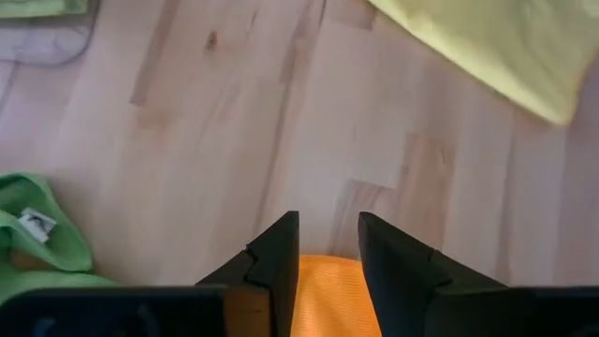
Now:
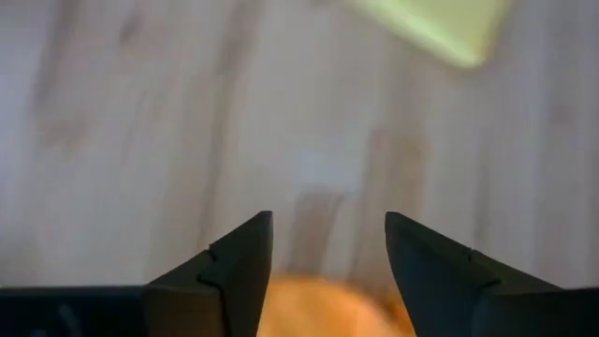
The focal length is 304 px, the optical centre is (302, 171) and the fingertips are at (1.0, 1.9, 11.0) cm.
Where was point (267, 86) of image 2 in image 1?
[320, 93]
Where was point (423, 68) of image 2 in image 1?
[456, 82]
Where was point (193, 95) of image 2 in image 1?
[259, 98]
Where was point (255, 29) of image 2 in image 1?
[315, 45]
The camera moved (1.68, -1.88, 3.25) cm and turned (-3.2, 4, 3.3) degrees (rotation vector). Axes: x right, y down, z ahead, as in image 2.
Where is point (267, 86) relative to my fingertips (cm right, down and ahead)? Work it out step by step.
Same point in image 1: (320, 93)
Lens distortion: small
Without the rotation = (320, 93) rotated by (3.2, -4, -3.3) degrees = (294, 74)
Shift in x = 294 - 267 = 27 px
Pixels from centre = 294 - 302 = -8 px
Depth = (focal length × move right - pixels from centre × move ahead) / shift = (304 × 1.68 - (-8) × 3.25) / 27 = (510.72 - (-26)) / 27 = 536.72 / 27 = 19.9 cm
Right of the camera = (x - centre x) × depth / focal length = (267 - 302) × 19.9 / 304 = -2.3 cm
Down from the camera = (y - centre y) × depth / focal length = (86 - 171) × 19.9 / 304 = -5.6 cm
Offset = (right, down, depth) - fingertips = (-2.3, -5.6, 19.9) - (1.0, 1.9, 11.0) = (-3.3, -7.5, 8.9) cm
If I closed now, would that point be between the fingertips? no
